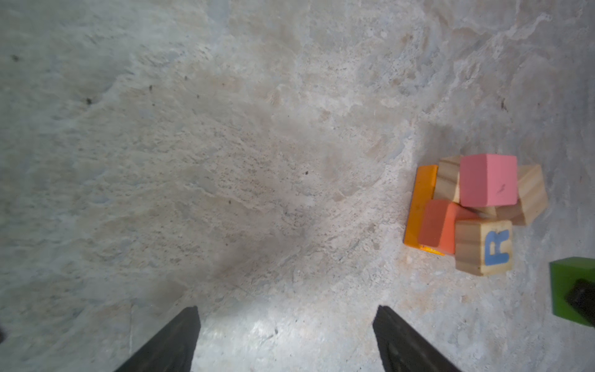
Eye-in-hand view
Question: Euclidean distance, fingertips → the red-orange block at (443,212)? I need it in meters. Just the number.
Answer: 0.117

Question: Euclidean distance, fingertips → the pink wooden cube? I need it in meters. Just the number.
Answer: 0.139

